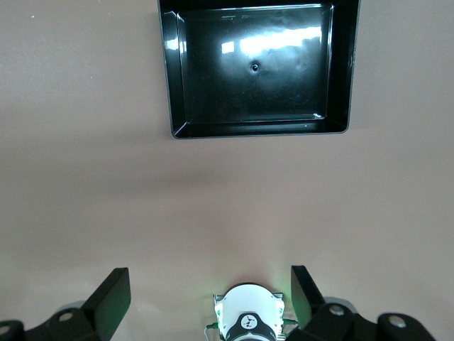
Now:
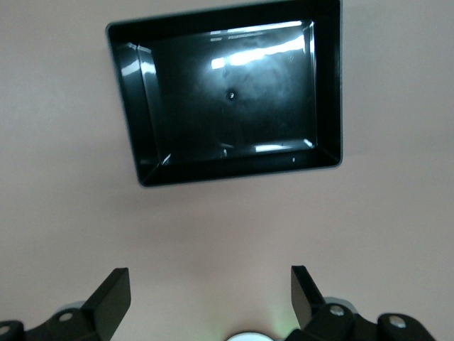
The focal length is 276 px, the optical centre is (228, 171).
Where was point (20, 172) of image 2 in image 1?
[59, 122]
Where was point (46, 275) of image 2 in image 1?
[73, 220]
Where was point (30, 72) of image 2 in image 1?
[78, 31]
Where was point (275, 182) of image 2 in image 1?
[286, 148]
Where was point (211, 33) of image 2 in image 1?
[242, 8]
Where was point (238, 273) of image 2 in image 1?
[246, 229]
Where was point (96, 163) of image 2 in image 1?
[129, 119]
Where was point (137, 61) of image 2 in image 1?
[175, 28]
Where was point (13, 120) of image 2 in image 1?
[58, 73]
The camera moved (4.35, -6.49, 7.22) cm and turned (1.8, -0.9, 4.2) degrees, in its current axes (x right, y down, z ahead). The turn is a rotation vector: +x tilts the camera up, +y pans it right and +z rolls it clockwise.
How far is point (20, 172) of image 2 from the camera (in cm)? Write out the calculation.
In image 1: (59, 122)
Lens distortion: small
Without the rotation = (59, 122) rotated by (-1.8, 0.9, -4.2) degrees = (63, 143)
Parallax in x = 63 − 20 = 43 px
Pixels from centre = 63 − 228 = -165 px
Depth = (focal length × move right − pixels from centre × move ahead) ÷ parallax = (276 × 4.35 − (-165) × 7.22) ÷ 43 = (1200.6 − (-1191.3)) ÷ 43 = 2391.9 ÷ 43 = 55.6 cm
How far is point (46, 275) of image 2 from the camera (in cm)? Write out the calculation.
In image 1: (73, 220)
Lens distortion: small
Without the rotation = (73, 220) rotated by (-1.8, 0.9, -4.2) degrees = (82, 240)
Parallax in x = 82 − 46 = 36 px
Pixels from centre = 82 − 228 = -146 px
Depth = (focal length × move right − pixels from centre × move ahead) ÷ parallax = (276 × 4.35 − (-146) × 7.22) ÷ 36 = (1200.6 − (-1054.12)) ÷ 36 = 2254.72 ÷ 36 = 62.6 cm
